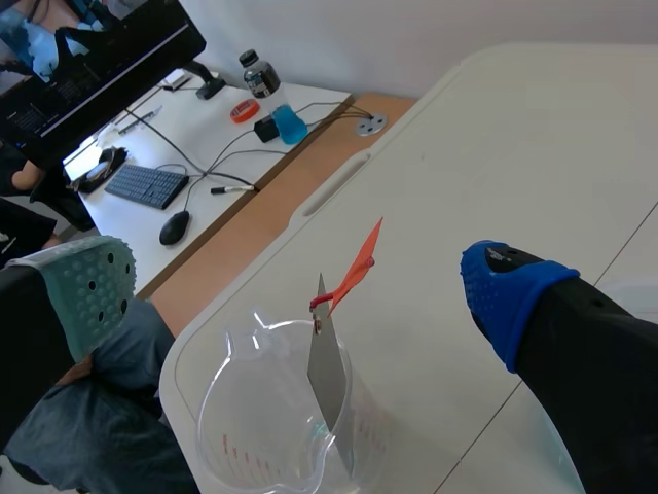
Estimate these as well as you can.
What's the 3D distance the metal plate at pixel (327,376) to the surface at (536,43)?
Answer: 0.465 m
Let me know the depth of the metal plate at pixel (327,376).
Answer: 0.170 m
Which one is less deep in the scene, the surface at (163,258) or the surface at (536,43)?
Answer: the surface at (536,43)
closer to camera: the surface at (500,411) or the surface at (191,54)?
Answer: the surface at (500,411)
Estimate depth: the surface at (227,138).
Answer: 1.143 m
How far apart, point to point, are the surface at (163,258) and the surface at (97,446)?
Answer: 0.505 m
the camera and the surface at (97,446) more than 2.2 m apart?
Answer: nope
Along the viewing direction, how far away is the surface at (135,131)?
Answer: 1.539 m
